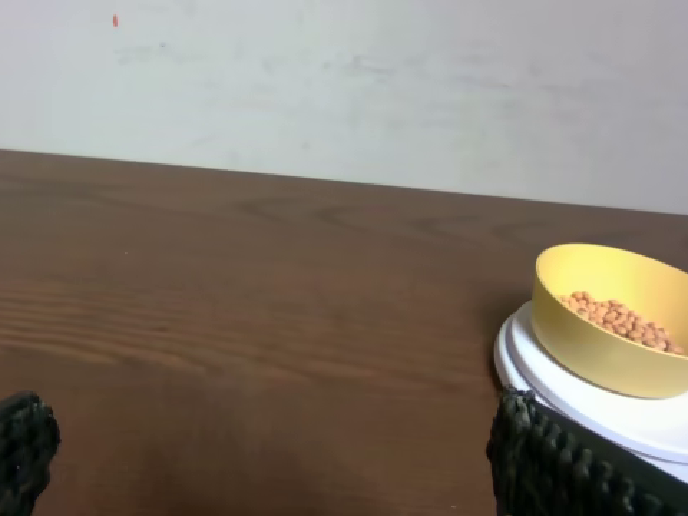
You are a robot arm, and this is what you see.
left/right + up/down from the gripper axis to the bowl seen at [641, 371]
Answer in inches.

Shift 8.1 inches to the right and 3.9 inches down.

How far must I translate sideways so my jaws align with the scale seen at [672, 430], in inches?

Should be 8.8 inches to the right.

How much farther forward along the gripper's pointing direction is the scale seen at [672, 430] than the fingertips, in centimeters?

Estimated 12.1 centimeters.

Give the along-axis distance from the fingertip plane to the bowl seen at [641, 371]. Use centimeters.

13.6 centimeters or so.

